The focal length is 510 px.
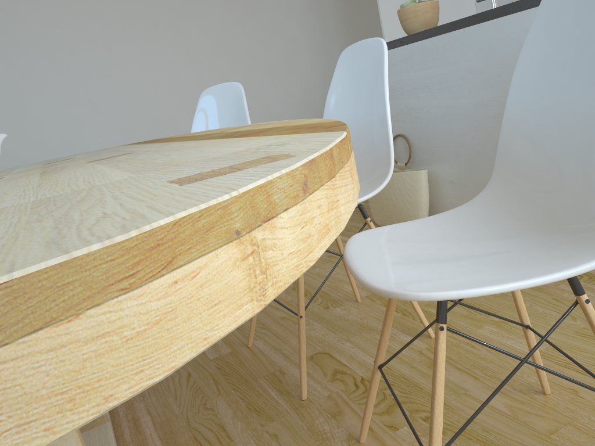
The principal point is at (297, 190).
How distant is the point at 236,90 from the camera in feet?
7.42

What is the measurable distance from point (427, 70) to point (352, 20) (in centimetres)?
320

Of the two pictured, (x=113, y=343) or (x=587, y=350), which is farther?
(x=587, y=350)

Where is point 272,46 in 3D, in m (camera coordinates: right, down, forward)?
(-0.24, -1.39, 4.95)

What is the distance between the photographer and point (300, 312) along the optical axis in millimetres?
1378

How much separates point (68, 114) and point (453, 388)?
153 inches

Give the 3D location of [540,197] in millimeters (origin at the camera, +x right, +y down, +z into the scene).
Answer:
(451, 12, 956)

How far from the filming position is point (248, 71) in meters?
4.87

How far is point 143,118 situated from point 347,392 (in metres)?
3.65

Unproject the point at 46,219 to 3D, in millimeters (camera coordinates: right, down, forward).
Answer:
(-153, 17, 313)

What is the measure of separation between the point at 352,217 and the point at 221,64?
2333mm

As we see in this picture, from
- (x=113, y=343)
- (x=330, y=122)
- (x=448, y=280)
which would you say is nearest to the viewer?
(x=113, y=343)

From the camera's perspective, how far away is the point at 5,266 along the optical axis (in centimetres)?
20

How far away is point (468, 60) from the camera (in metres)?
2.12

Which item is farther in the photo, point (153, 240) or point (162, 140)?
point (162, 140)

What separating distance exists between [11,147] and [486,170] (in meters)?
3.59

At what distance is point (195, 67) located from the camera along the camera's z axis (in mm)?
4639

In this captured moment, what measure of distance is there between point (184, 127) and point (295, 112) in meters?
1.12

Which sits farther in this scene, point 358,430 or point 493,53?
point 493,53

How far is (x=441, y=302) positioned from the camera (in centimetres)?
78

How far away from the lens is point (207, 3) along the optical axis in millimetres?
4650

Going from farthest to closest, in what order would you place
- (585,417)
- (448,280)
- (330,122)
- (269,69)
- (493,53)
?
(269,69)
(493,53)
(585,417)
(448,280)
(330,122)

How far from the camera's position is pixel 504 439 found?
3.49 ft
